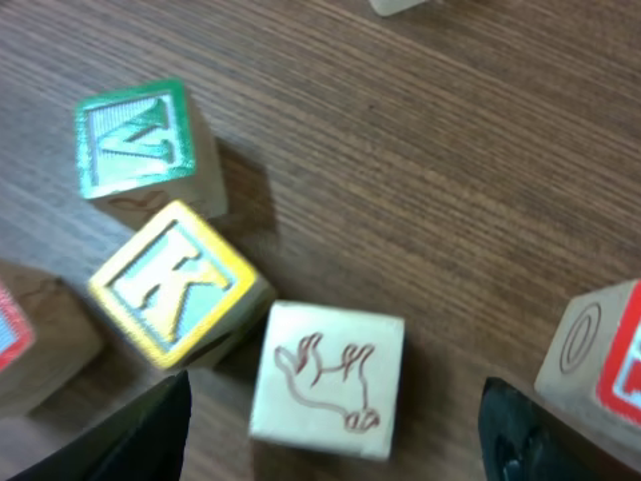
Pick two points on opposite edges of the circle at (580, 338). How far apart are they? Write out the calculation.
Actual size ~ 1.9 cm
Edge pixels: (563, 373), (597, 304)
Size in the image = sqrt((597 - 563)**2 + (373 - 304)**2) = 77 px
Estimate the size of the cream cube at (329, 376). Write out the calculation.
Actual size ~ 3.0 cm
Edge pixels: (318, 448), (340, 308)
Size in the image = sqrt((340 - 318)**2 + (448 - 308)**2) = 142 px
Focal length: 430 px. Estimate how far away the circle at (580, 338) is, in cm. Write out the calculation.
Distance from the camera = focal length * actual size / size in the image = 430 * 1.9 / 77 = 10.6 cm
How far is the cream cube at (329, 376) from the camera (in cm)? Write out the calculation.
Distance from the camera = focal length * actual size / size in the image = 430 * 3.0 / 142 = 9.1 cm
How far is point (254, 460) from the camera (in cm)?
11.6
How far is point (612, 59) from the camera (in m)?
0.147
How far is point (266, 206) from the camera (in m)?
0.136
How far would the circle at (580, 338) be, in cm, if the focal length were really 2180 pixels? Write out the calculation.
Distance from the camera = focal length * actual size / size in the image = 2180 * 1.9 / 77 = 53.8 cm
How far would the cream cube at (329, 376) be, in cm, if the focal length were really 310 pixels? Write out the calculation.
Distance from the camera = focal length * actual size / size in the image = 310 * 3.0 / 142 = 6.5 cm
